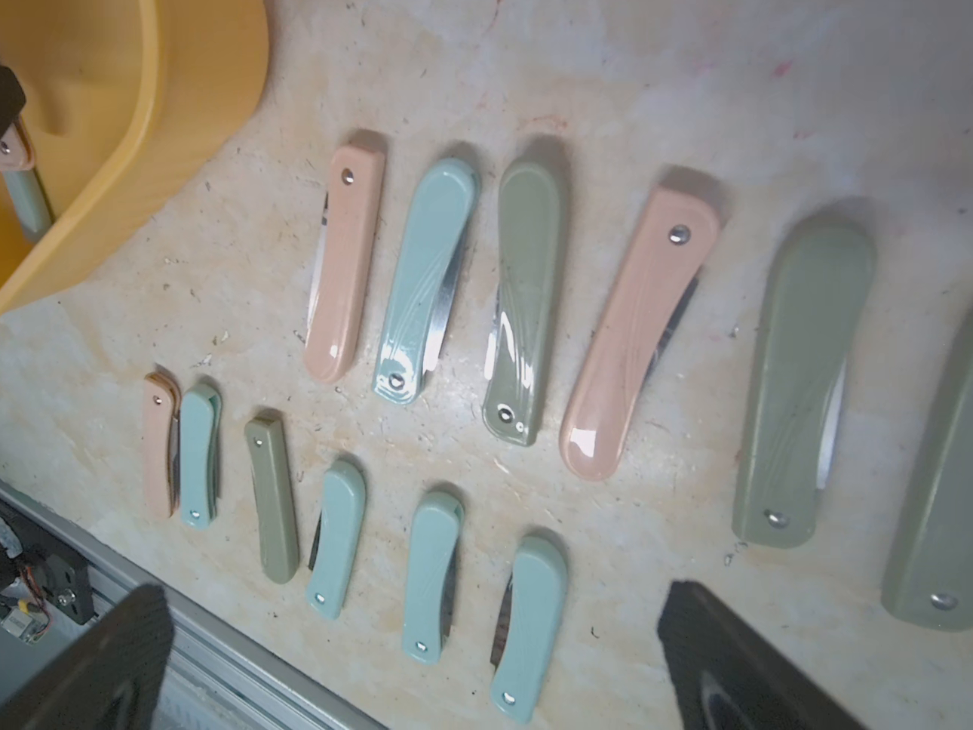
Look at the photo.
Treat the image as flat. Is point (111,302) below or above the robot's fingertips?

above

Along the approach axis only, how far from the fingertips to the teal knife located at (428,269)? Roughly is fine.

~11 centimetres

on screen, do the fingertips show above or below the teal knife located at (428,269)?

below

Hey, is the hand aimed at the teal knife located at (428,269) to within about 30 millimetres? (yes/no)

yes

